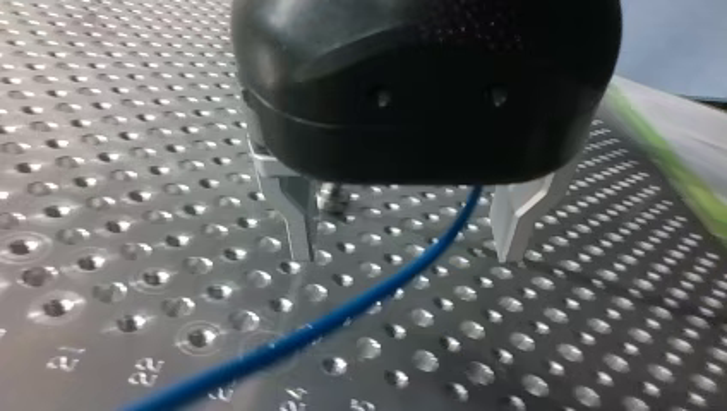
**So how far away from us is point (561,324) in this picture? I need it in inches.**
8.3 in

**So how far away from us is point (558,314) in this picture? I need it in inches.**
8.5 in

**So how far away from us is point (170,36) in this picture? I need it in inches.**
13.1 in

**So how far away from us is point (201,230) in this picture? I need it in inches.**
7.5 in

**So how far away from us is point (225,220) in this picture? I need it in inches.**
7.8 in

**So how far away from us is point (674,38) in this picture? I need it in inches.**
31.7 in

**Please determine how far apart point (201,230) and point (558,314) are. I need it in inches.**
5.8 in

